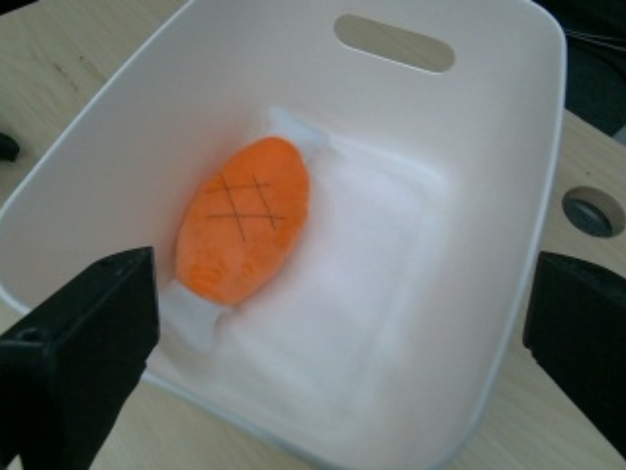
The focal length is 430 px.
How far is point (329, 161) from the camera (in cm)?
35.4
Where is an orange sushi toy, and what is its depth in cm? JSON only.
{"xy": [243, 218], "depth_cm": 26.9}
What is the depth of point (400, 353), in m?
0.277
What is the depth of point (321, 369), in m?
0.274
